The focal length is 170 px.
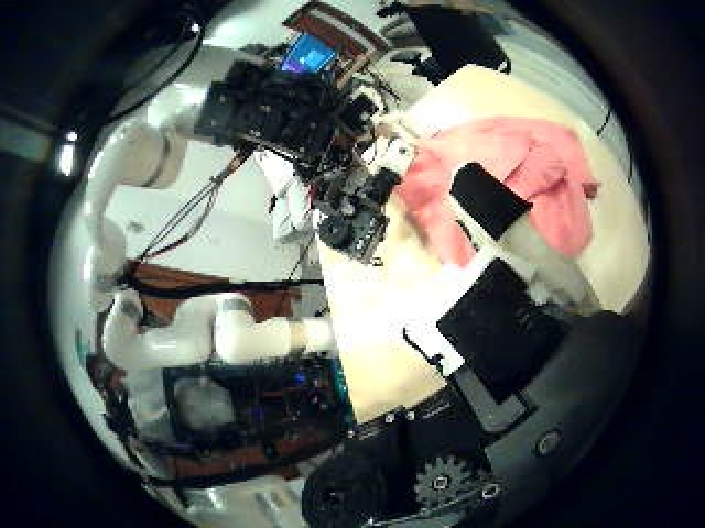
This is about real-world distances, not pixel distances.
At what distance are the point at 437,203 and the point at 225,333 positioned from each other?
17.76 inches

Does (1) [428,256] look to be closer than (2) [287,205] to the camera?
Yes

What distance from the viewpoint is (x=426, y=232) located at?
0.813 feet

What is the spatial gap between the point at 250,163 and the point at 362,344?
2471 millimetres

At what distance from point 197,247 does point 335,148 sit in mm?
1809

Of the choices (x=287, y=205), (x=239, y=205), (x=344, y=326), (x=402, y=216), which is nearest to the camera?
(x=402, y=216)

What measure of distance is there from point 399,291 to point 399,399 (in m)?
0.209

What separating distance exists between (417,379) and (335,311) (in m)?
0.254

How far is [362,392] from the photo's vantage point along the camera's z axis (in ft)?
1.000

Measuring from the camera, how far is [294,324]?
1.220ft

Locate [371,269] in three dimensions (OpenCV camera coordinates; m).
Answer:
(0.052, 0.022, 0.362)

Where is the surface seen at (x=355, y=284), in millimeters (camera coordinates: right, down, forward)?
(19, 61, 389)

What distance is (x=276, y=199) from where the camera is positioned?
1401 millimetres

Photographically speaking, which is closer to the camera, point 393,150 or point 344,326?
point 393,150

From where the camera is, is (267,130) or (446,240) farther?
(446,240)

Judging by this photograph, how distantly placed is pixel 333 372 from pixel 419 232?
0.462 m

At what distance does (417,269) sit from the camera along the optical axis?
0.282 m

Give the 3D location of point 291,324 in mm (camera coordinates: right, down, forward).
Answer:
(-132, 155, 367)

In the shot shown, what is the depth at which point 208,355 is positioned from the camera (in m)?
0.274

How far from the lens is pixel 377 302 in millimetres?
333

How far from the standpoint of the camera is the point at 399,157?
137 mm

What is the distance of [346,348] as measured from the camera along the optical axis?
36.9 cm

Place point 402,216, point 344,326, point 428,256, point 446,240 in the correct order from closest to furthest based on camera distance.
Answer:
1. point 446,240
2. point 428,256
3. point 402,216
4. point 344,326
